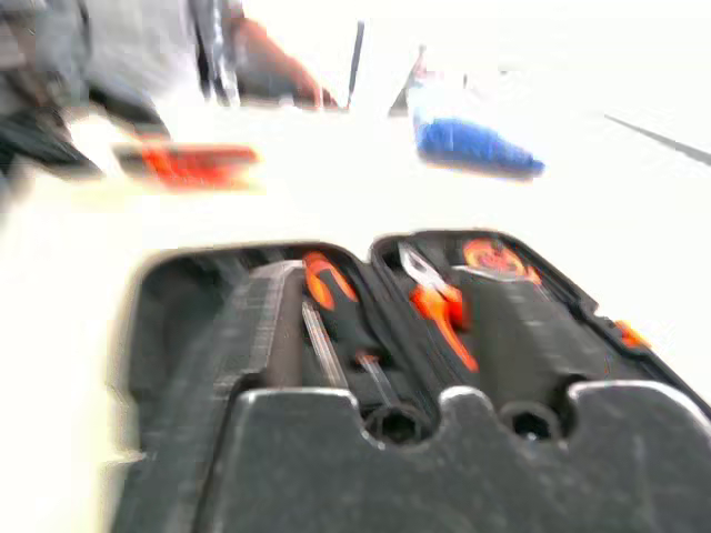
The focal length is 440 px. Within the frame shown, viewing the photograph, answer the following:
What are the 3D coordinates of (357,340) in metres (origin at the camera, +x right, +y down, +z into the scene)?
(0.003, 0.042, 0.246)

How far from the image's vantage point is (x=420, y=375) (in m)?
0.22

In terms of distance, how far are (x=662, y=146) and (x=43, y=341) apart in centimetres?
87.1

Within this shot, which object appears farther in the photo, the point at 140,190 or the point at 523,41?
the point at 523,41

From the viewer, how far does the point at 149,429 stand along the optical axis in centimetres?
18.9

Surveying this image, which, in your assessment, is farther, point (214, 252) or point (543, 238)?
point (543, 238)

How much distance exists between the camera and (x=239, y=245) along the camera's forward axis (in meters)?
0.29

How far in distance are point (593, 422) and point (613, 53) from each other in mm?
938

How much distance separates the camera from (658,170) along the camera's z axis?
72.2cm

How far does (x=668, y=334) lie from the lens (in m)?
0.35

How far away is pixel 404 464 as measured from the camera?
5.0 centimetres

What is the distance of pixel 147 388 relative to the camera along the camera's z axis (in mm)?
195

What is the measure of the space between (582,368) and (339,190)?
40.4cm

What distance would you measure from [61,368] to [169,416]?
20.6cm

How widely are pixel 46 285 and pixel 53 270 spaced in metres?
0.02

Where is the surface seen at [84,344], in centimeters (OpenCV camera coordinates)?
(-14.6, 4.4, 23.9)

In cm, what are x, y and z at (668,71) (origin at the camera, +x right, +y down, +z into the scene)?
(51.7, -31.6, 71.0)

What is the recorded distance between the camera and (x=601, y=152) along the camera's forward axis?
0.76 m

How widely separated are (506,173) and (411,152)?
0.426 feet

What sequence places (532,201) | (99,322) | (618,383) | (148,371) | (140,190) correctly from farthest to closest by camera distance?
(532,201) > (140,190) > (99,322) > (148,371) > (618,383)

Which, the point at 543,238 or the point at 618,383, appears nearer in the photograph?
the point at 618,383

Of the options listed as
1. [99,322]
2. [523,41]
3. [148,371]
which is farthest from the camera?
[523,41]

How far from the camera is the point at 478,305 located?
95 mm
